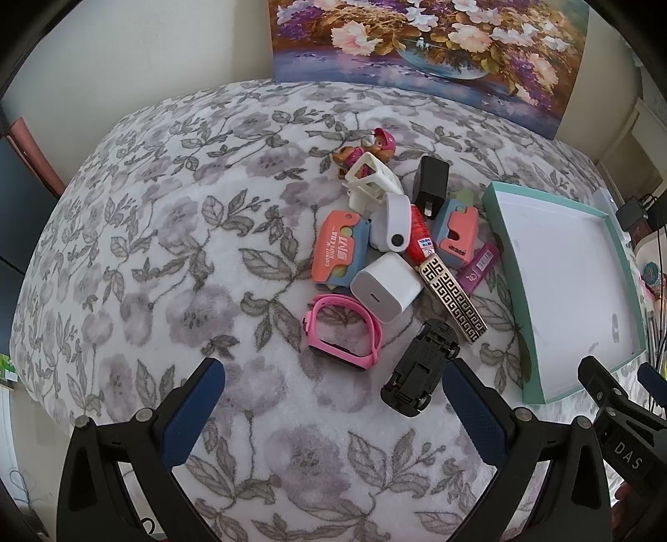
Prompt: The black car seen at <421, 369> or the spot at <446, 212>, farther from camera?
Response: the spot at <446, 212>

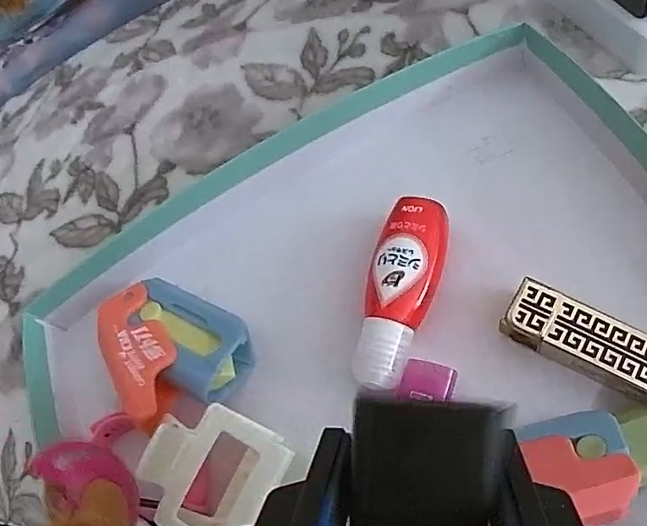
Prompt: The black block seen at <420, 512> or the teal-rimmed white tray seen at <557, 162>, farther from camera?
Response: the teal-rimmed white tray

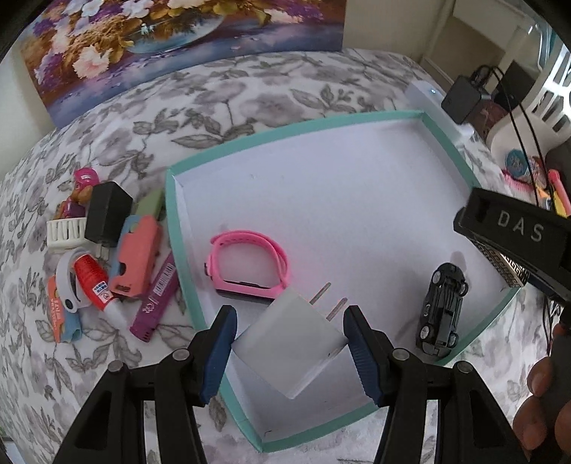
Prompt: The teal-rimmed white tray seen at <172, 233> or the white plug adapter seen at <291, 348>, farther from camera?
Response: the teal-rimmed white tray

